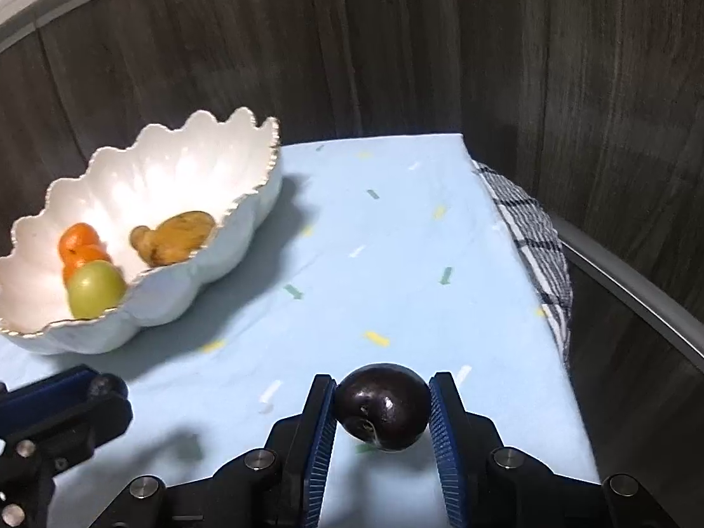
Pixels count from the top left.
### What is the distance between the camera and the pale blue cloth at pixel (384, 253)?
~25.6 centimetres.

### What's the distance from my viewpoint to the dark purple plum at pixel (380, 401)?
~10.8 centimetres.

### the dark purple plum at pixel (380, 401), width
~2.9 centimetres.

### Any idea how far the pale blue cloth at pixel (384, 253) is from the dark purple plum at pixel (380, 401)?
~15.8 centimetres.

